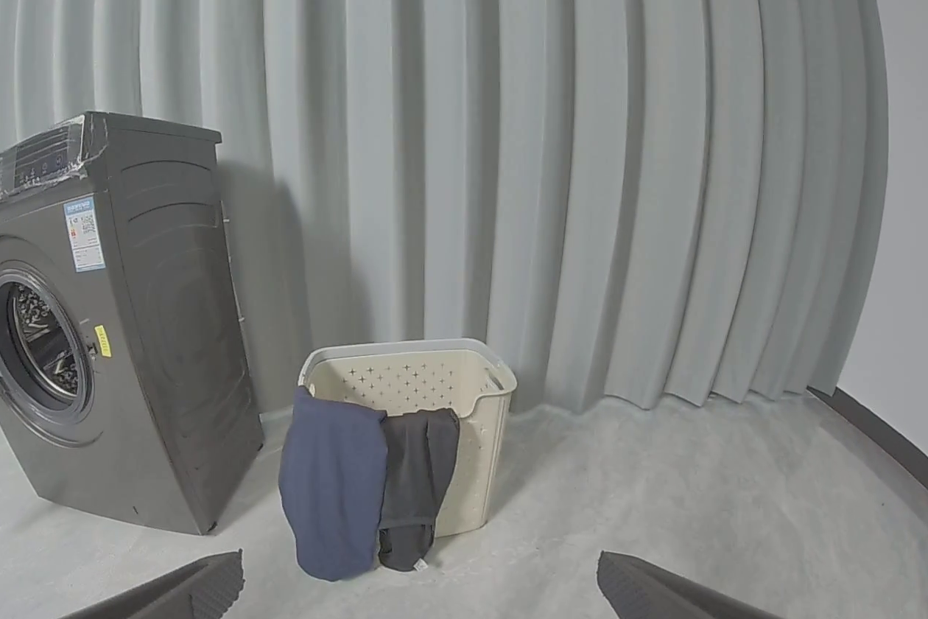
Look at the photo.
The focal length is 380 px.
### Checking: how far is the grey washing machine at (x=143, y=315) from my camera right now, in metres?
0.564 metres

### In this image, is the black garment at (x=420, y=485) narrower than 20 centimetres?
yes

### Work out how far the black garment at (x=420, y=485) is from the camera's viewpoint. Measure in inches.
24.4 inches

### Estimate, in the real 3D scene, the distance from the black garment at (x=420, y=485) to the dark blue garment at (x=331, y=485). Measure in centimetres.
14.6 centimetres

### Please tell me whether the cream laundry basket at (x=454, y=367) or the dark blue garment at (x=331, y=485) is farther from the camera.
the cream laundry basket

